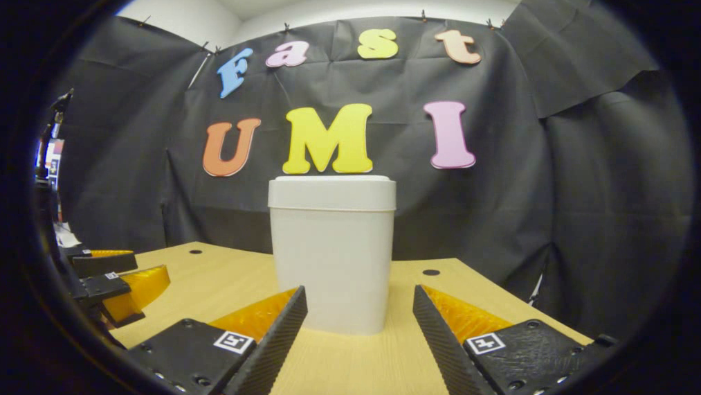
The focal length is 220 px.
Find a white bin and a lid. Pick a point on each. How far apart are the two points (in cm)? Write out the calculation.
White bin: at (331, 211), depth: about 29.6 cm
Lid: at (356, 192), depth: about 29.2 cm
Difference in the image plane: about 4.5 cm
Depth difference = 29.6 - 29.2 = 0.4 cm
Distance = sqrt(difference in the image plane^2 + depth difference^2) = sqrt(4.5^2 + 0.4^2) = 4.5 cm
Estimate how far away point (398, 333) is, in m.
0.312
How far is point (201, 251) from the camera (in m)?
0.686
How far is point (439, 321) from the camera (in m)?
0.097
